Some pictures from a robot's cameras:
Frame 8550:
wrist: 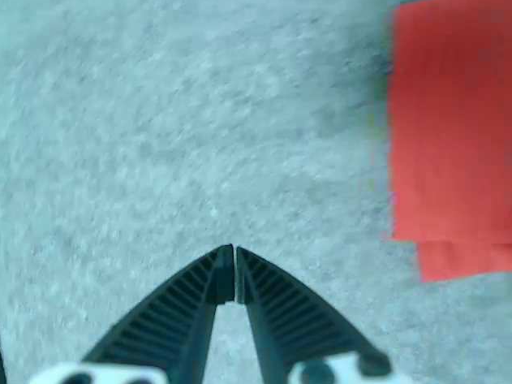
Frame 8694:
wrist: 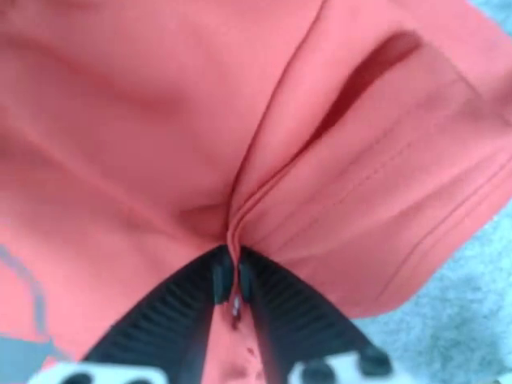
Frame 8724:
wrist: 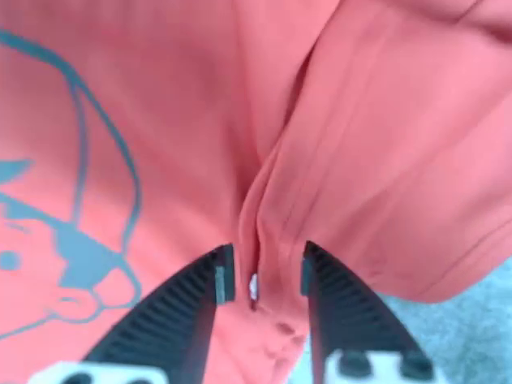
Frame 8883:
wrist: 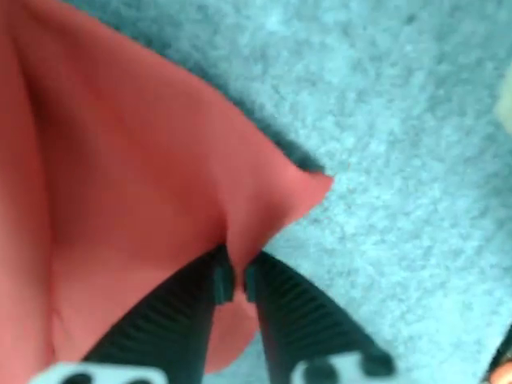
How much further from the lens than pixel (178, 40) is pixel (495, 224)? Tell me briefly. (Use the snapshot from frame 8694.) Close to 5.3 centimeters.
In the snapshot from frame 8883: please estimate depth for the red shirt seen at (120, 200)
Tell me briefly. It's about 10.7 centimeters away.
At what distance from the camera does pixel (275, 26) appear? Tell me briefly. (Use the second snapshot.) Approximately 9.9 centimeters.
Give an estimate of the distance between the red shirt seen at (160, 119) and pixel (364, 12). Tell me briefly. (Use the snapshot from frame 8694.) I'd say 6.5 centimeters.
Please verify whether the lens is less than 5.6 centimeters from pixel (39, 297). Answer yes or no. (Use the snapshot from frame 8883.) no
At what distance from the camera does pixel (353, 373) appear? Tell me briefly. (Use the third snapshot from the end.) 7.1 centimeters from the camera.
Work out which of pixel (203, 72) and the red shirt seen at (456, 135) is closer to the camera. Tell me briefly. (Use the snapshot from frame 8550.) I'd say the red shirt seen at (456, 135).
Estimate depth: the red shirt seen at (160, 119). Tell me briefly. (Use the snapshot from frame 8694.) Close to 11.0 centimeters.
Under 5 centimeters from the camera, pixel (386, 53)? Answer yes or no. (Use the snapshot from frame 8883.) no
